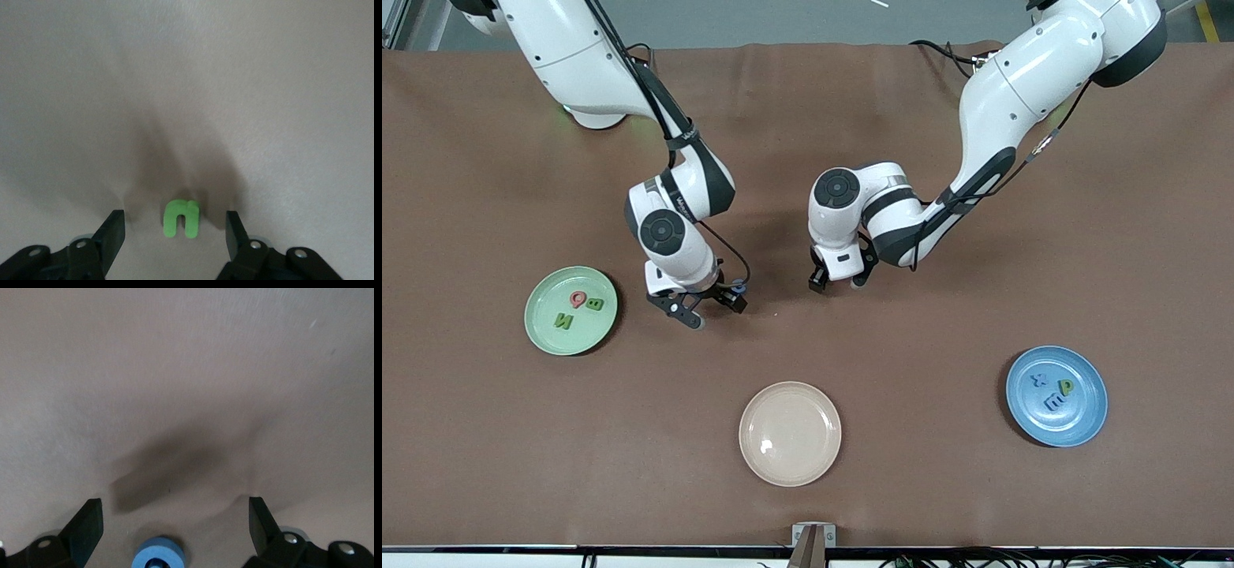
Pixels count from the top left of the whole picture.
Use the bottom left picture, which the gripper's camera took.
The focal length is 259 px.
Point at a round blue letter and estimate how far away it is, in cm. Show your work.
Pixel: (159, 556)
Edge pixels: (137, 552), (183, 552)
Size in the image = 183 - 137 = 46 px
Real size ~ 2.8 cm
Depth = focal length * real size / size in the image = 259 * 2.8 / 46 = 15.8 cm
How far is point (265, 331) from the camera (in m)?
0.138
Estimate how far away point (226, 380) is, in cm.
14.3
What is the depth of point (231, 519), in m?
0.158
